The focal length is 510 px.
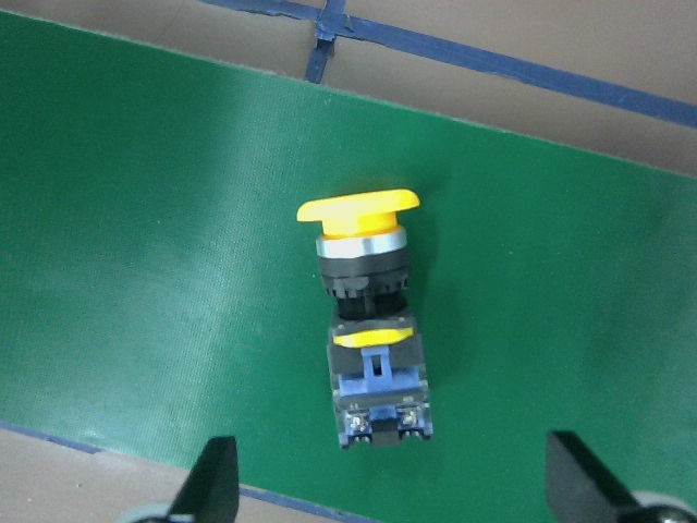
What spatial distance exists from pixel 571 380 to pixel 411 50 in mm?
162

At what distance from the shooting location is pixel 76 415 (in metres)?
0.19

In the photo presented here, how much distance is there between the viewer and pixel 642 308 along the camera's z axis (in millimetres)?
178

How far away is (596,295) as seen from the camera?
0.586 ft

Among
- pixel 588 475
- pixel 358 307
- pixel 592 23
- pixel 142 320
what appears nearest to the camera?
pixel 588 475

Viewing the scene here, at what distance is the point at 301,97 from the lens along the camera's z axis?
176mm

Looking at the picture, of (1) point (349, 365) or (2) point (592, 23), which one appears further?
(2) point (592, 23)

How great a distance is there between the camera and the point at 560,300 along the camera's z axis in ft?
0.59

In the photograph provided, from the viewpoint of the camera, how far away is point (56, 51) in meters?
0.17

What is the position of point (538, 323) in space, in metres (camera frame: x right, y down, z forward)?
(0.067, 0.022, 0.180)

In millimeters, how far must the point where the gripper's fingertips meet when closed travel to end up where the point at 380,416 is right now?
10

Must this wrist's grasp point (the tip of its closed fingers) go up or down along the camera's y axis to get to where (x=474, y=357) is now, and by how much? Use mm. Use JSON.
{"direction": "up", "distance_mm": 23}

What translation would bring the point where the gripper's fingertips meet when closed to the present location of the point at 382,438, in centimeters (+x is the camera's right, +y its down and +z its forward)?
(-0.1, 0.1, 0.8)

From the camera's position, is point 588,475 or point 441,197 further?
point 441,197

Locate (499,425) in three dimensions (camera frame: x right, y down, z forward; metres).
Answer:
(0.054, 0.060, 0.184)

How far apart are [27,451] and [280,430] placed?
0.17 meters

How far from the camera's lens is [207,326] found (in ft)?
0.61

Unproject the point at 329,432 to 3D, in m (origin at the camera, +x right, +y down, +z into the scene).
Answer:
(-0.008, 0.063, 0.187)

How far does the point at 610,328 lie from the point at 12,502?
31.1 centimetres

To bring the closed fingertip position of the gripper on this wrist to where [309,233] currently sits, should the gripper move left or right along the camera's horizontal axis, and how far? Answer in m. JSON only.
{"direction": "left", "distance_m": 0.026}

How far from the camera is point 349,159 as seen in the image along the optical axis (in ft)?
0.58

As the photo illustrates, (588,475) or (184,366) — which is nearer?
(588,475)

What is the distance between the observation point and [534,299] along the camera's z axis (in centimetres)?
18.0

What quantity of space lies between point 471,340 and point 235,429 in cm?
9.3

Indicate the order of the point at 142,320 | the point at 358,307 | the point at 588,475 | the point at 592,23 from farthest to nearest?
the point at 592,23 → the point at 142,320 → the point at 358,307 → the point at 588,475

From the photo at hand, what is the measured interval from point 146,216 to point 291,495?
0.380 feet

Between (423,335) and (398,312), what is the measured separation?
2.1cm
